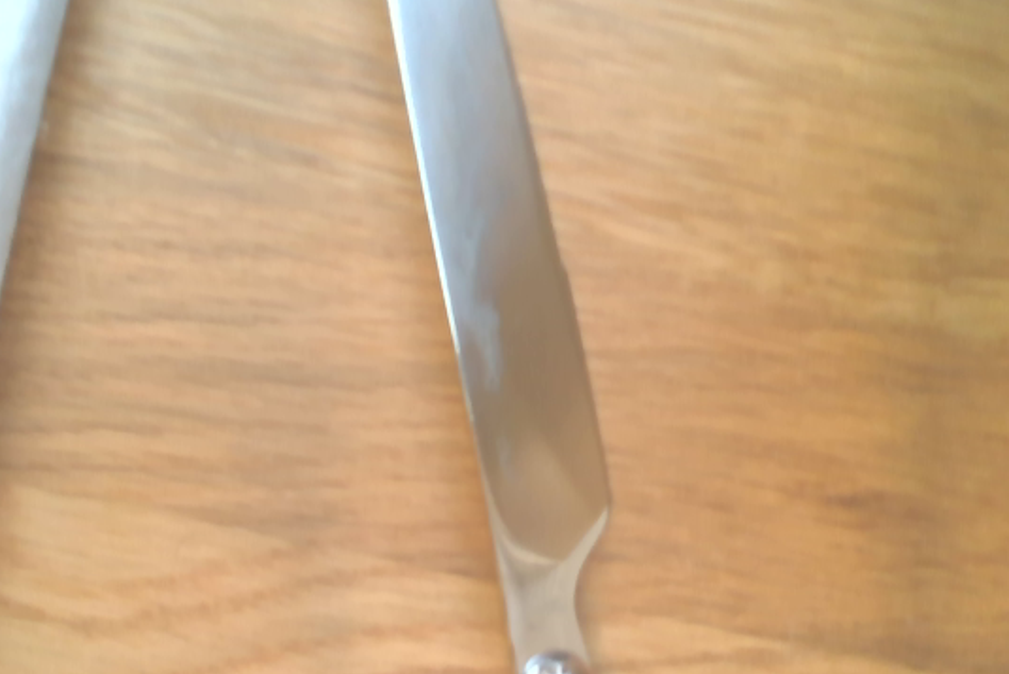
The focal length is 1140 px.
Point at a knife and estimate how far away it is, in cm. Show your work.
Location: (529, 397)
Edges: (470, 412), (591, 391)
Apparent size = sqrt((591 - 470)**2 + (412 - 391)**2) = 123 px
Physical size ~ 1.7 cm
Depth = focal length * physical size / apparent size = 1140 * 1.7 / 123 = 15.8 cm
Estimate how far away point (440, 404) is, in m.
0.16
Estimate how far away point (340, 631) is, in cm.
15.7
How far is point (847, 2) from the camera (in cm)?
15.8
